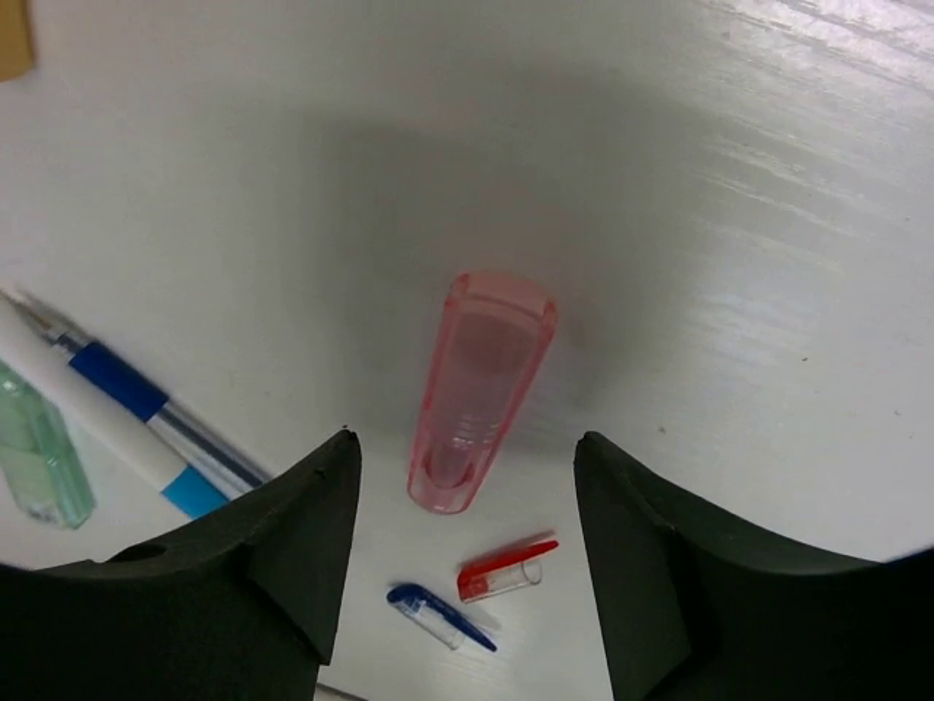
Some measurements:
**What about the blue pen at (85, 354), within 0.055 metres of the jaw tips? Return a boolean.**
false

